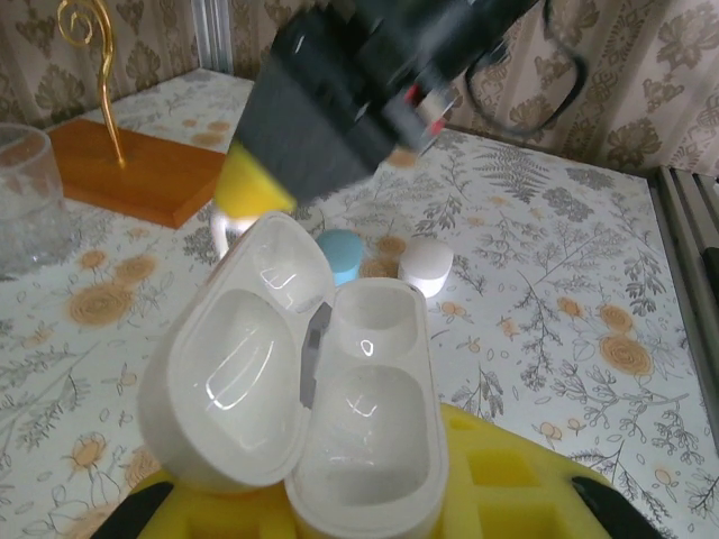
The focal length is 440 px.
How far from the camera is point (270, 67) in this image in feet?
0.512

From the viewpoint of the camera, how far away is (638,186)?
1.833 feet

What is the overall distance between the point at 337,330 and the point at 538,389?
0.266 metres

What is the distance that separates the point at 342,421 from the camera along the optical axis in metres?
0.063

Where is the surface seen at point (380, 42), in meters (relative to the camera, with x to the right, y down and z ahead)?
(0.006, -0.076, 0.144)

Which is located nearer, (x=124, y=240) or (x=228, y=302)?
(x=228, y=302)

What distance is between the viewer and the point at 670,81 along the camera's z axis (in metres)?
0.555

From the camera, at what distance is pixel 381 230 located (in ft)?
1.410

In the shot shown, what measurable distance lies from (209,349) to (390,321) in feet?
0.122

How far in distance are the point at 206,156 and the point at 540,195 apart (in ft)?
1.255

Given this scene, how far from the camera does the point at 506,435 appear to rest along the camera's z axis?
7.4 cm

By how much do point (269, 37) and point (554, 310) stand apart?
0.633 meters

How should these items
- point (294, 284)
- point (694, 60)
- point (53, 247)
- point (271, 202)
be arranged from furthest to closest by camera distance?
point (694, 60) > point (53, 247) > point (271, 202) > point (294, 284)

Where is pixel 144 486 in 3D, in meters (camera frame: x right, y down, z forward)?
(-0.031, 0.031, 0.061)

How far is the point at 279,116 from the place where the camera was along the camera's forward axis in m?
0.163

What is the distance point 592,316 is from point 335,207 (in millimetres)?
260

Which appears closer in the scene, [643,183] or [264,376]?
[264,376]

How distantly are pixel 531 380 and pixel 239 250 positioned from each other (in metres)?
0.286

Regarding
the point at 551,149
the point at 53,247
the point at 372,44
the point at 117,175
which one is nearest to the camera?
the point at 372,44

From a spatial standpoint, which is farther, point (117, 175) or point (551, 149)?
point (551, 149)

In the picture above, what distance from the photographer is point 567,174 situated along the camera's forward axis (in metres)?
0.564

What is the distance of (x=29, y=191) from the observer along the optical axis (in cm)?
30.7

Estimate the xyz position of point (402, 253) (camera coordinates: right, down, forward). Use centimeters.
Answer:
(3.6, -1.6, 40.5)
